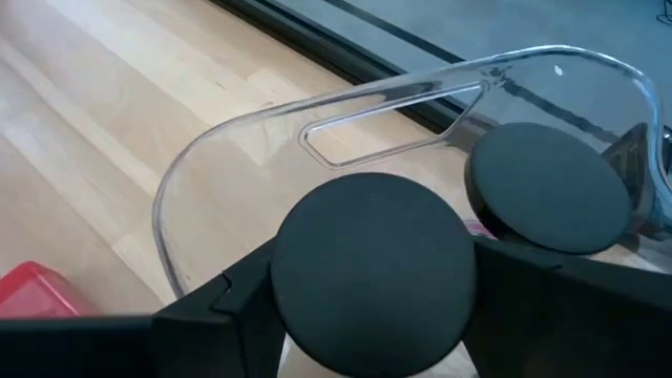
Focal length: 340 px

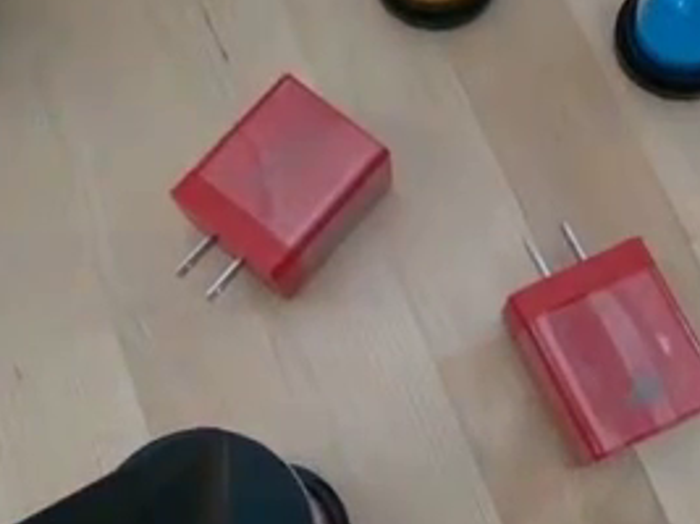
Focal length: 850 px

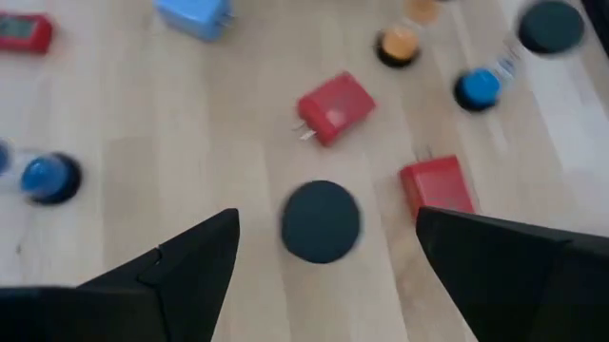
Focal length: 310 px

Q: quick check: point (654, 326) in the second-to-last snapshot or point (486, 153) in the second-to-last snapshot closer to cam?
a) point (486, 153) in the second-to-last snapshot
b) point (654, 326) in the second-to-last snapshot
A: b
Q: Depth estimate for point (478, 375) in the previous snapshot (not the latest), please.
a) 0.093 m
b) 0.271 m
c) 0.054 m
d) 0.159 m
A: b
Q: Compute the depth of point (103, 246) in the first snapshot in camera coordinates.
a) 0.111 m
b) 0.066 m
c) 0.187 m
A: c
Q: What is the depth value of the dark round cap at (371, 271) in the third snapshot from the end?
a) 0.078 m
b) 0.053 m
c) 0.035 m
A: a
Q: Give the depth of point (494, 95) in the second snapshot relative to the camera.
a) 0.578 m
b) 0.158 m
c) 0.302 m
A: c
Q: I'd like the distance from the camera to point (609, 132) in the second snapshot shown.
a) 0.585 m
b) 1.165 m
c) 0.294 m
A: c
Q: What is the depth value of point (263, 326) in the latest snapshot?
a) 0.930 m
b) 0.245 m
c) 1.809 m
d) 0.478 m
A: b
